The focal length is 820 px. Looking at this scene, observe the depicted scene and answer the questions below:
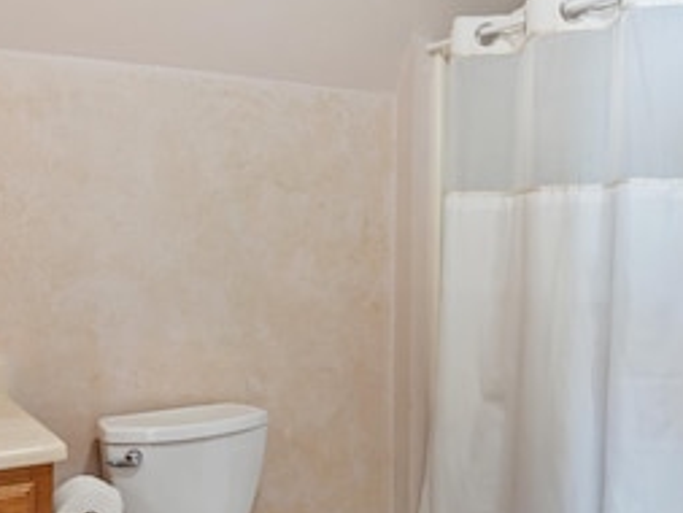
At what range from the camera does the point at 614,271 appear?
6.35 ft

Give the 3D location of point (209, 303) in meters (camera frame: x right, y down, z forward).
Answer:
(-0.38, 0.14, 2.35)

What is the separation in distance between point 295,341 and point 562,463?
0.86 metres

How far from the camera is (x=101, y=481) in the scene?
1943 mm

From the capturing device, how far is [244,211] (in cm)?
239

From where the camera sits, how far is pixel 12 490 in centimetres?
158

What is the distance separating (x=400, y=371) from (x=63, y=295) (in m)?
1.10

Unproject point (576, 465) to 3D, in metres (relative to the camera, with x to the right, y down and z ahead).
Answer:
(0.59, 0.52, 2.04)

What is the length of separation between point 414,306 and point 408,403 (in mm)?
319

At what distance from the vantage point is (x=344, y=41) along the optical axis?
244 centimetres

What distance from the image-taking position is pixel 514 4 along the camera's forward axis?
2.59m

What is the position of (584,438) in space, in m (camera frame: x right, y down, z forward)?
(0.61, 0.45, 2.03)

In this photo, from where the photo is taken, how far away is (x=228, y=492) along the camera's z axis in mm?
2139

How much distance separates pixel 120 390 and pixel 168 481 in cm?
31

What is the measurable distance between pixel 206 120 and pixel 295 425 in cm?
95

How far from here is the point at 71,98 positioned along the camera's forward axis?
2.13 meters

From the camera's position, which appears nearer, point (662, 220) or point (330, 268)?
point (662, 220)

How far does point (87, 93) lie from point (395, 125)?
0.97 metres

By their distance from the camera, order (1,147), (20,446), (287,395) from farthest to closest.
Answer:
(287,395) → (1,147) → (20,446)

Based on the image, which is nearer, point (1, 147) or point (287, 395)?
point (1, 147)

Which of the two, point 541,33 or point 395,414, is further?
point 395,414

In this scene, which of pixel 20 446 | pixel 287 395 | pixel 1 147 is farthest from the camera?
pixel 287 395

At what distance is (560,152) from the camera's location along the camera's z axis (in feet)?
6.93
